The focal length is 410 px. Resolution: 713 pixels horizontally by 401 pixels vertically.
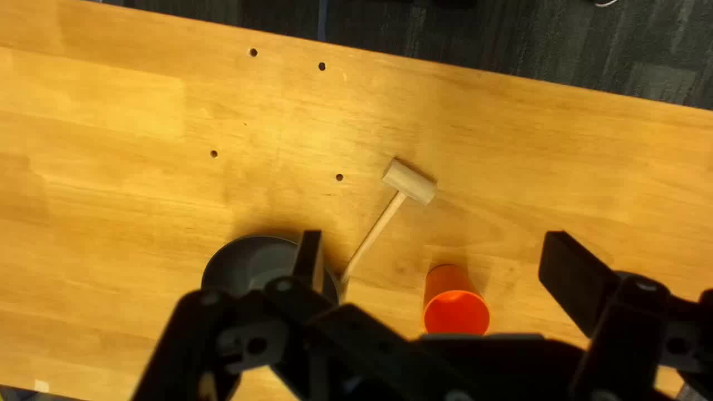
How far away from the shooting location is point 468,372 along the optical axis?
0.272ft

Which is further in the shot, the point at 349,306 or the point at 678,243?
the point at 678,243

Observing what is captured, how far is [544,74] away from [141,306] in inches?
47.38

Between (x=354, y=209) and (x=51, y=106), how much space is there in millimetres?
395

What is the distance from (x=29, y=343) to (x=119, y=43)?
49.1 cm

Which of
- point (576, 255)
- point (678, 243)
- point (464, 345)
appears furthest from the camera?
point (678, 243)

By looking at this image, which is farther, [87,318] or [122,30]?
[87,318]

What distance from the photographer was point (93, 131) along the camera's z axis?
51.2cm

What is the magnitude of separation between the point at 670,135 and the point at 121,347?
0.789 metres

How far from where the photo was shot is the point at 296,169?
0.508 m

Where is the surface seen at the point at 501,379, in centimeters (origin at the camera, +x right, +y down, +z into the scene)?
(2.9, 3.6, 8.3)

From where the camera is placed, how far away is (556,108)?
462 millimetres

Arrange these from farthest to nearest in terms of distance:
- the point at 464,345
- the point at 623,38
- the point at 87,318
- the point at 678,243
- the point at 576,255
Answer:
the point at 623,38 > the point at 87,318 > the point at 678,243 > the point at 576,255 > the point at 464,345

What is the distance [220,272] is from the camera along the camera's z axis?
0.514m

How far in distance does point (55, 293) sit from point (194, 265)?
0.223 metres

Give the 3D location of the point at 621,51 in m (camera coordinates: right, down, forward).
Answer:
(0.766, -0.439, 1.190)

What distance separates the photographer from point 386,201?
1.685ft

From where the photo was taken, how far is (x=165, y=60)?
18.79 inches

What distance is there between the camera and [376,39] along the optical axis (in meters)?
1.228

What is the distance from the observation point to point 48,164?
0.531 metres

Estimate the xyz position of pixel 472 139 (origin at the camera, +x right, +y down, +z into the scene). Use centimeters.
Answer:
(13.4, -7.4, 48.0)

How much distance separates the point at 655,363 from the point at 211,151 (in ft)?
1.643

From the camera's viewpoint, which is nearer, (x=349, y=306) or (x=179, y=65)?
(x=349, y=306)
